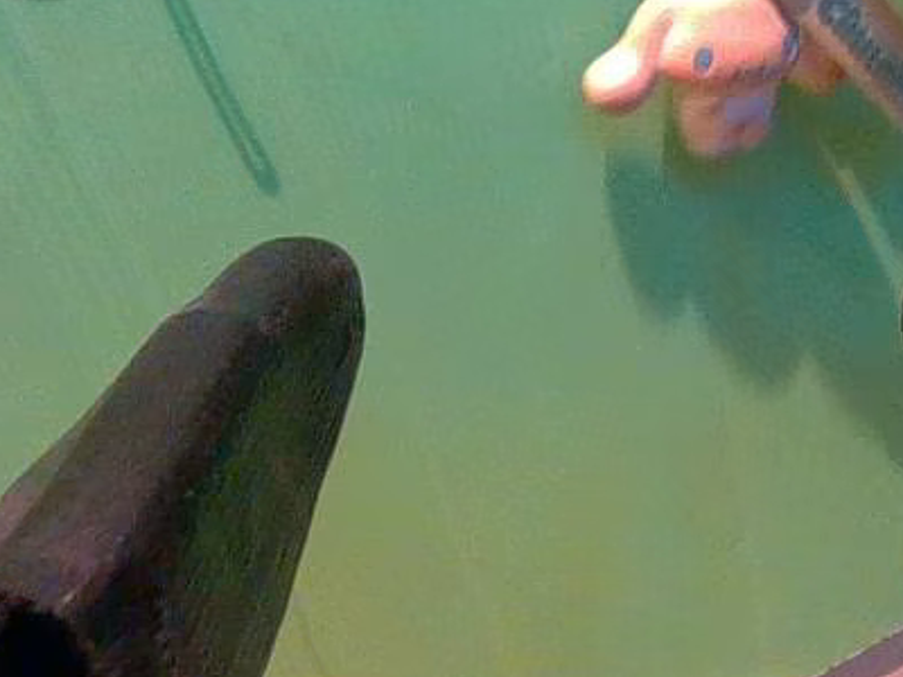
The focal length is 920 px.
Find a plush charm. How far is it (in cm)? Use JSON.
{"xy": [707, 34], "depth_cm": 17.1}
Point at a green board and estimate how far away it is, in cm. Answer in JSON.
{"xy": [646, 477], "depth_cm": 25.6}
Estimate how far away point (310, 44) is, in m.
0.176
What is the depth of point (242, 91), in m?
0.175
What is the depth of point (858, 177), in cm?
23.8
